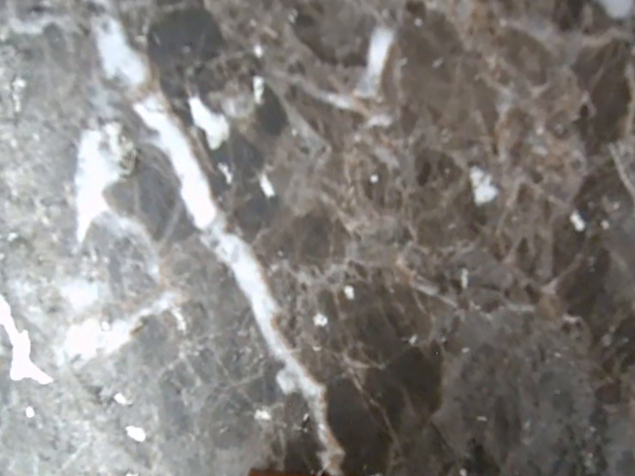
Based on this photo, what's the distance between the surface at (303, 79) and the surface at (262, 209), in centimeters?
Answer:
2.3 cm
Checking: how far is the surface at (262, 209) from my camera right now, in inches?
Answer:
4.6 in
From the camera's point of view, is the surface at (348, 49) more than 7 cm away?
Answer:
yep
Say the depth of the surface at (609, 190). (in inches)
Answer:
4.5 in
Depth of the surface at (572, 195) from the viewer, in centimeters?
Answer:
11.5 cm
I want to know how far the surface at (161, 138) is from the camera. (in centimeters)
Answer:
11.7 cm
